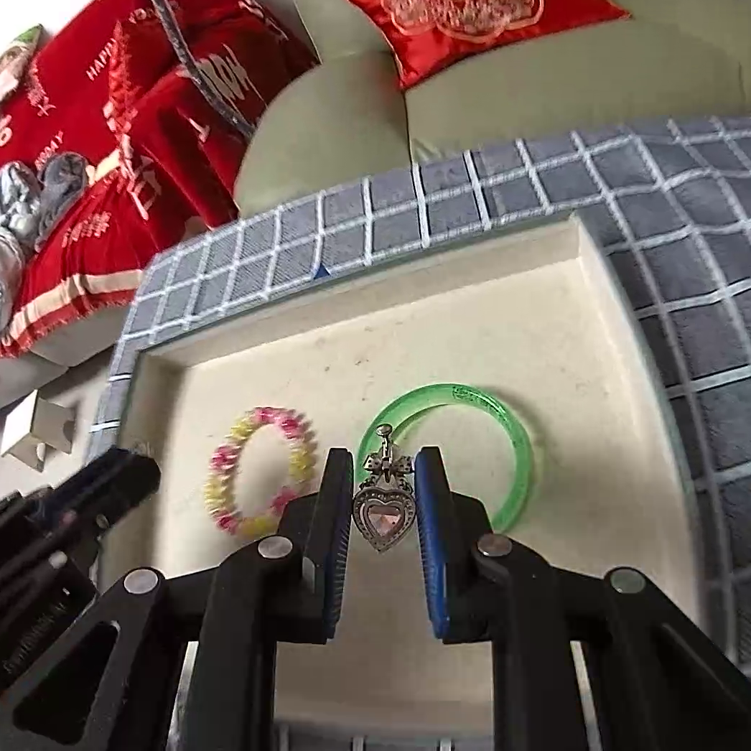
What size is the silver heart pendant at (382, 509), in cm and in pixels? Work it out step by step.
Actual size ≈ 1.8 cm
Edge pixels: (361, 489), (406, 533)
Size in the image = √((406 - 361)² + (533 - 489)²) = 63 px
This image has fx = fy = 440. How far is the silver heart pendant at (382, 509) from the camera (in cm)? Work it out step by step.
Depth = focal length × actual size / size in the image = 440 × 1.8 / 63 = 12.6 cm
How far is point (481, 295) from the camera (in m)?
0.23
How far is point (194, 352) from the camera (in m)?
0.28
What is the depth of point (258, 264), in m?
0.32
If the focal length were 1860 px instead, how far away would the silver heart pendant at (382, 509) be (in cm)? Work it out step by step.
Depth = focal length × actual size / size in the image = 1860 × 1.8 / 63 = 53.1 cm
